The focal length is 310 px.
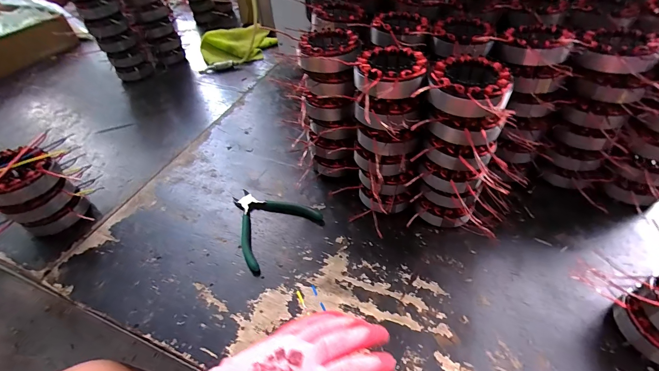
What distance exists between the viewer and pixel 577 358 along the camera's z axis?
34.5cm

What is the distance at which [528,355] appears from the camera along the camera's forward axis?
346 millimetres

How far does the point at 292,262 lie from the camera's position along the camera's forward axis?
44.0 centimetres

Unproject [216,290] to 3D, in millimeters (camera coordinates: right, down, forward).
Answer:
(-150, 140, 409)

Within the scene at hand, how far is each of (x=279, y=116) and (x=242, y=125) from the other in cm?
8.6

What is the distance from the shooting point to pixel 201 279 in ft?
1.381

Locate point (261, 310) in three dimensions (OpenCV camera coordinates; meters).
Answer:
(-0.086, 0.158, 0.390)

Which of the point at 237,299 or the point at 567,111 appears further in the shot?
the point at 567,111

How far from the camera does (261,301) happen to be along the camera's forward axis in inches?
15.71

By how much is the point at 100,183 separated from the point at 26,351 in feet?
2.822

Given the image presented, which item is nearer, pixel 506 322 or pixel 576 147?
pixel 506 322

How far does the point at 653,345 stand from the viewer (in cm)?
32.5

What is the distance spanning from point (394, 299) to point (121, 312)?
0.348 m

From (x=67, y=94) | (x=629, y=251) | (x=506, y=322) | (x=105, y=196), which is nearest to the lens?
(x=506, y=322)

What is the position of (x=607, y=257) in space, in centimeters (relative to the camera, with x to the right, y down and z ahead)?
(38.8, 10.1, 42.8)

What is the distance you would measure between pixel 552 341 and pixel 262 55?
2.811ft

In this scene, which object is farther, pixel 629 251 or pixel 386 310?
pixel 629 251

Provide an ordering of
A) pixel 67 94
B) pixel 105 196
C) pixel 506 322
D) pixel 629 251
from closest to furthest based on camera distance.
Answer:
pixel 506 322, pixel 629 251, pixel 105 196, pixel 67 94

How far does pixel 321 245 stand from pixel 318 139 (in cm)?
17.1

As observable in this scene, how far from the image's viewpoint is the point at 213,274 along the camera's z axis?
1.399ft

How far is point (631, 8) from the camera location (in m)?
0.457

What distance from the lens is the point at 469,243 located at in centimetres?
45.0

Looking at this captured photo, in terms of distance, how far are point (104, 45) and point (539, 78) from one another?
0.870 metres
